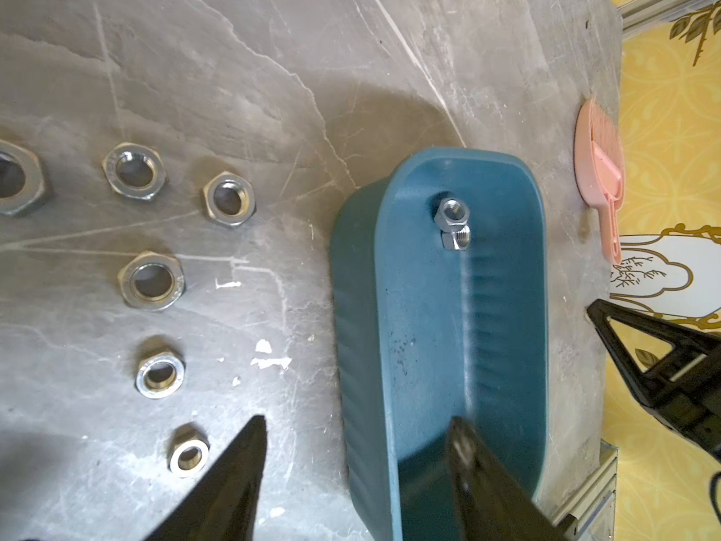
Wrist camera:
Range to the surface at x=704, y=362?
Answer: 22.3cm
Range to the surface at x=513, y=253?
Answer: 24.2cm
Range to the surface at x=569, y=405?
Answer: 44.9cm
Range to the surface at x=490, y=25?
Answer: 28.6cm
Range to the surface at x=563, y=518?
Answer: 44.9cm
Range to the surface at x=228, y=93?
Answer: 15.3cm
